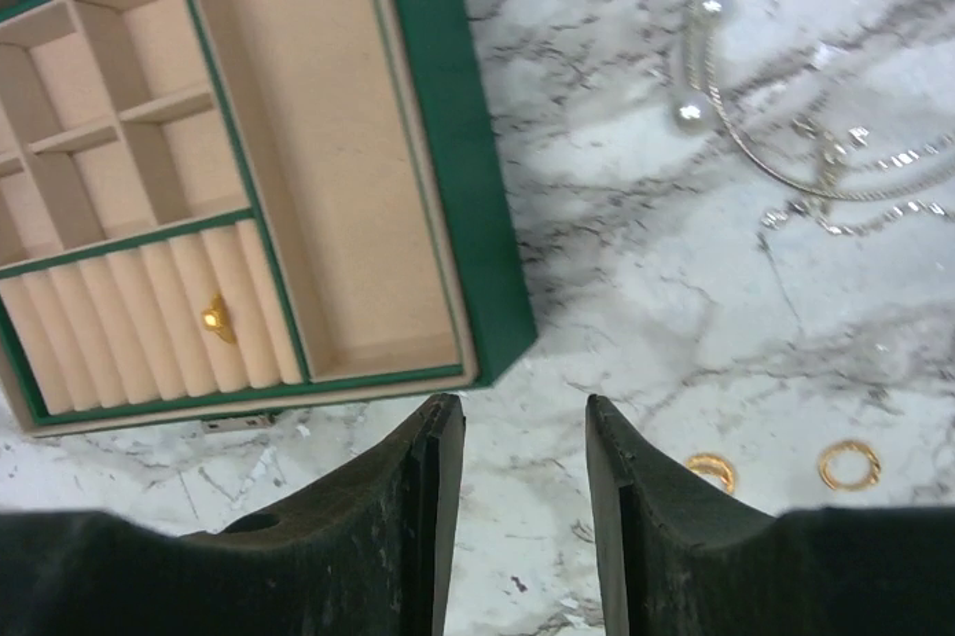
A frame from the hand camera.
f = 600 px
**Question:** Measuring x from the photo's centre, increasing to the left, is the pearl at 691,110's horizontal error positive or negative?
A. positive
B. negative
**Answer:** B

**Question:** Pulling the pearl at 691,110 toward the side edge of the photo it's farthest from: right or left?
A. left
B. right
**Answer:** A

